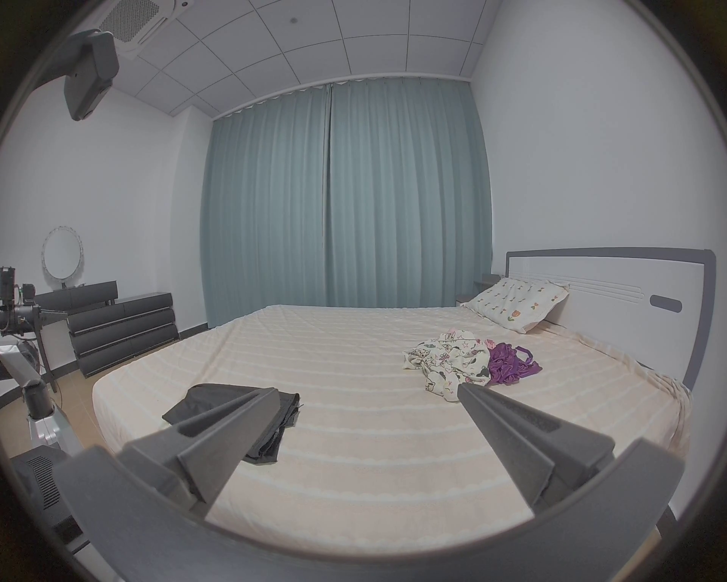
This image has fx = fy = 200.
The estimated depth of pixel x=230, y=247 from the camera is 198 cm.
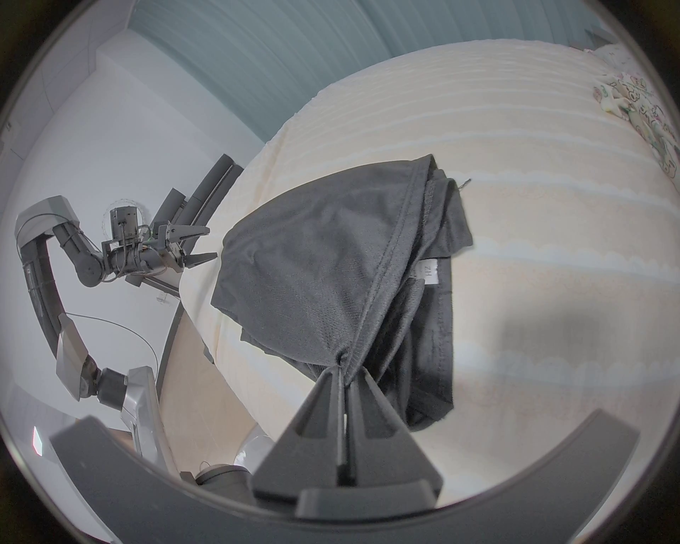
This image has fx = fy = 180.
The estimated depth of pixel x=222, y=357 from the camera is 22 cm.
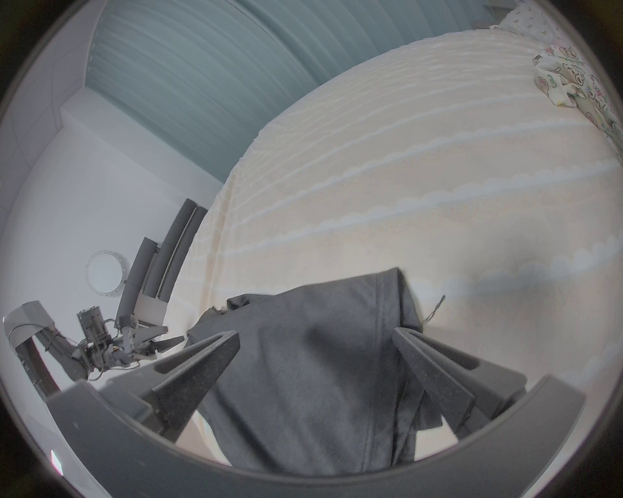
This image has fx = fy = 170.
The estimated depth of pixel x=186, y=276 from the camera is 50 cm.
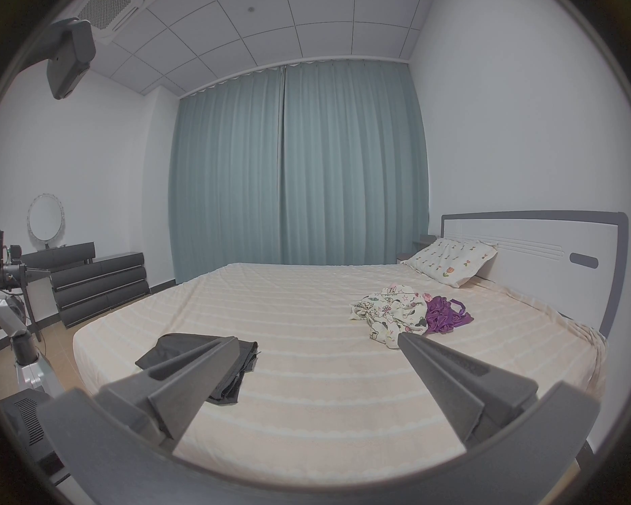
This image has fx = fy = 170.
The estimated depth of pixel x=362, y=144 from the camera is 165 cm.
